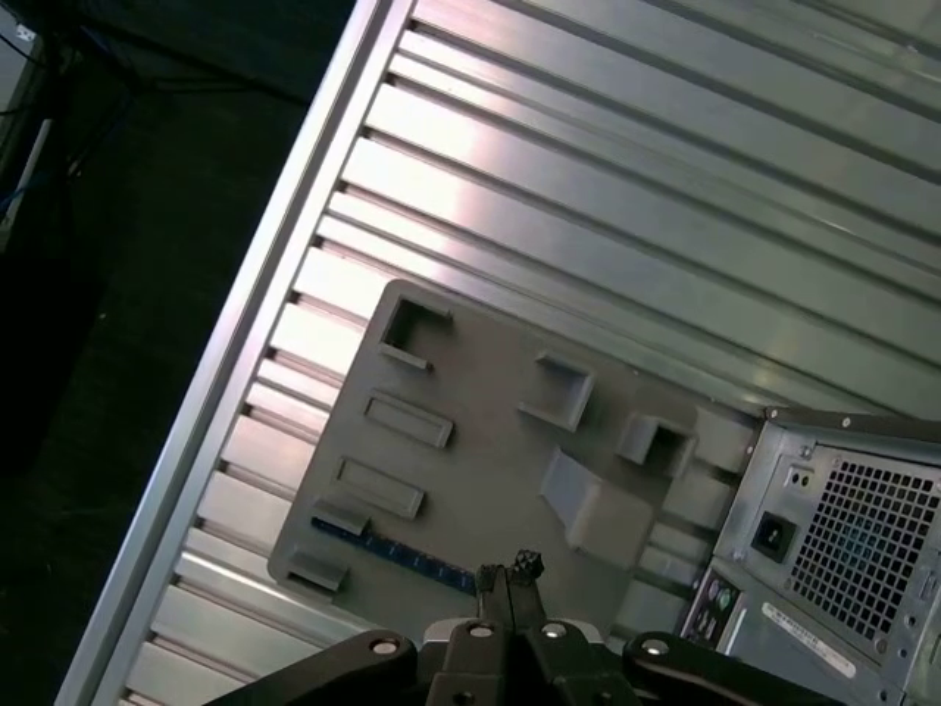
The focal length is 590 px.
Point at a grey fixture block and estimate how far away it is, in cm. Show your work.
Pixel: (387, 411)
Edges: (366, 402), (449, 436)
Span in the image = √((449 − 366)² + (436 − 402)²) = 90 px
Actual span ≈ 5.6 cm
Depth = focal length × actual span ÷ span in the image = 590 × 5.6 ÷ 90 = 36.7 cm
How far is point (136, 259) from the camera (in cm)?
121.1
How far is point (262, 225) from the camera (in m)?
0.38
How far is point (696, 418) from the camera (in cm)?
37.7
